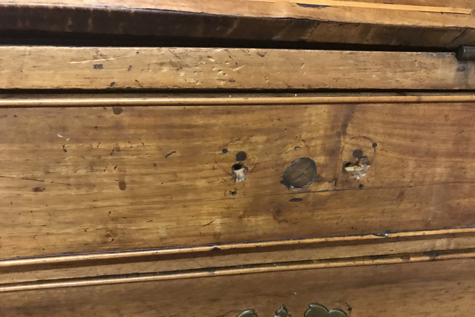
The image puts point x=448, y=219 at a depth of 31 centimeters.
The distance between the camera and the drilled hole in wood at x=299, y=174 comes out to 28 centimeters.
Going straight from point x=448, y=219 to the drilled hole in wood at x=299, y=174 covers 12 centimeters.
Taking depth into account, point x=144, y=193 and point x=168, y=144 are 3 centimeters apart.
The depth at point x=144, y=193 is 26 centimeters.
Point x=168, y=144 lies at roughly 26 centimeters from the camera.
